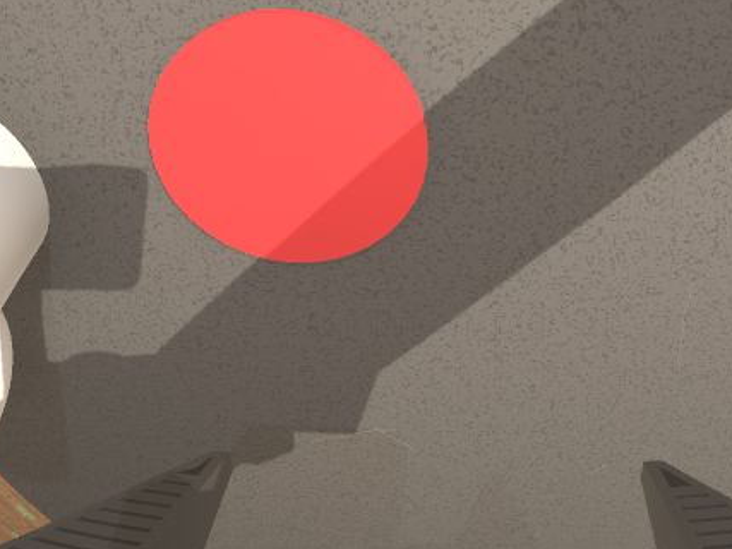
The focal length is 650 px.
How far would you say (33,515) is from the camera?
1.91 meters

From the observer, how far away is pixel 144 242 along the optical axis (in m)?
0.24

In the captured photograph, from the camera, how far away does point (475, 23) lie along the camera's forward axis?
0.17m

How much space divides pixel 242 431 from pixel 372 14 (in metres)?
0.22

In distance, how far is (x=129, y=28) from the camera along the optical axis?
18.3 cm

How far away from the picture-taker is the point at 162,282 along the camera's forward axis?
254 mm

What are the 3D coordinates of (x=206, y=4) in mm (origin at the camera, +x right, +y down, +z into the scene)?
(-49, -77, 177)

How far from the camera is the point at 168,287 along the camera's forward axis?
25.5cm

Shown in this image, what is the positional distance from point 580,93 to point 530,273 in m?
0.07

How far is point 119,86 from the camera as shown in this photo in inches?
7.77

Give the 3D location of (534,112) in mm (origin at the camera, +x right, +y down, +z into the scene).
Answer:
(50, -50, 190)

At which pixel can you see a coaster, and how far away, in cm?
(288, 136), 20.0 cm

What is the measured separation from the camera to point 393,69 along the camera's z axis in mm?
181
